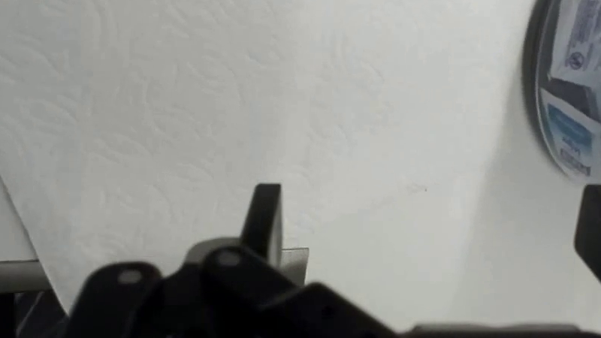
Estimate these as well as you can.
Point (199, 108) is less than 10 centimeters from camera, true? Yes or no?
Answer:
No.
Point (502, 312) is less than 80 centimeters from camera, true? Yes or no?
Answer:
Yes.
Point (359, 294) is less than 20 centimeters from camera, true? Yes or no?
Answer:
No.
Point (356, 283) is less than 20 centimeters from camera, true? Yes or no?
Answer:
No.
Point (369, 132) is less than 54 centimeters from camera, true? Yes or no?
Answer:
Yes.
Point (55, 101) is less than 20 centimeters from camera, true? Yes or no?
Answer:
No.
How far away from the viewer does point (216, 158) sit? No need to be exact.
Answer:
30 centimeters.
